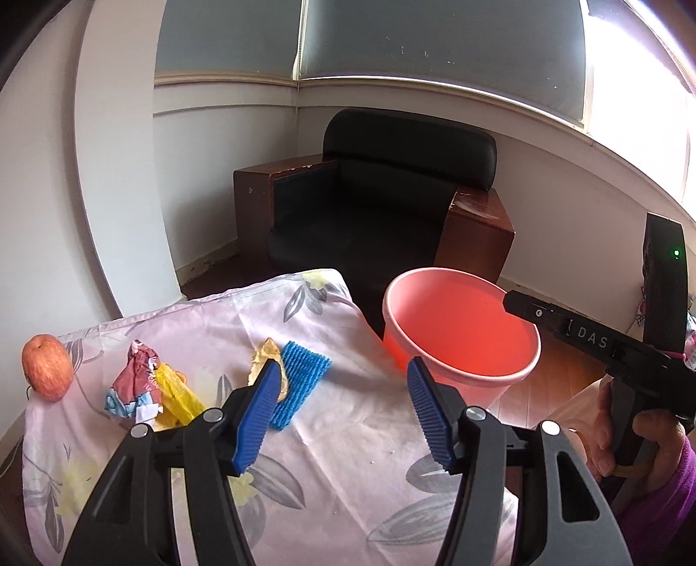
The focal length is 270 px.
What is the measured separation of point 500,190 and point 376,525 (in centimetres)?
138.4

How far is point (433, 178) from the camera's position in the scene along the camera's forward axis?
3.348ft

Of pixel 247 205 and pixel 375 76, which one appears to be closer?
pixel 247 205

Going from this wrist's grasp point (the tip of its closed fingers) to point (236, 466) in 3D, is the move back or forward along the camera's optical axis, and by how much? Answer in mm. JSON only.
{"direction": "back", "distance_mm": 71}

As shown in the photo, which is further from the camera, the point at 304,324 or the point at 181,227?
the point at 181,227

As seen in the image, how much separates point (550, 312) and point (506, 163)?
124.3cm

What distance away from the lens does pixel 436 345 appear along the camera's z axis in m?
0.47

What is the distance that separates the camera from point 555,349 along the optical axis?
39.55 inches

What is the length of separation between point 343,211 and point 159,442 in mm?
1076

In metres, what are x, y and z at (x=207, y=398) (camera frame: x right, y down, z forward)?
(-0.144, 0.107, 0.238)

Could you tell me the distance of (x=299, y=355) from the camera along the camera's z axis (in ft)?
0.91

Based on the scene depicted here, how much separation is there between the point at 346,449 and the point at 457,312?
1.003 ft

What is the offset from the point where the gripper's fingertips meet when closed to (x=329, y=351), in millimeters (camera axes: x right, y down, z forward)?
(-18, 29, 171)

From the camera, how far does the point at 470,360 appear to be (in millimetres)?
432

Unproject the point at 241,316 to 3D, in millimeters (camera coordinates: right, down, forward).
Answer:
(-137, 28, 333)

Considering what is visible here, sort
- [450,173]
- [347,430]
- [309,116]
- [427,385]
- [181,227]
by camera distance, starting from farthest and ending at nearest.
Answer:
[309,116], [181,227], [450,173], [347,430], [427,385]

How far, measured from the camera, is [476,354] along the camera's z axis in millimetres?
419

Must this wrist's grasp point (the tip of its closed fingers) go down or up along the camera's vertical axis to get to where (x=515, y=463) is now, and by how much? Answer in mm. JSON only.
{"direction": "down", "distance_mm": 19}

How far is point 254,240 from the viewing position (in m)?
0.94

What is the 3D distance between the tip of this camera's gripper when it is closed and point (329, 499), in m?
0.14

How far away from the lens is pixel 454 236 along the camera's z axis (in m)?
0.62

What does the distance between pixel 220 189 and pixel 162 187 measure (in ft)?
1.14

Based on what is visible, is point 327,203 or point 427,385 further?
point 327,203

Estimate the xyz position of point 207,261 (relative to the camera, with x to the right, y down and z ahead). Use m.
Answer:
(-0.728, -0.179, 1.265)

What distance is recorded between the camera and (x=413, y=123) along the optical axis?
1.01 m

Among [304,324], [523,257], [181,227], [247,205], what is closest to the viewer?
[304,324]

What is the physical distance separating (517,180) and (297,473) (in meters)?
1.39
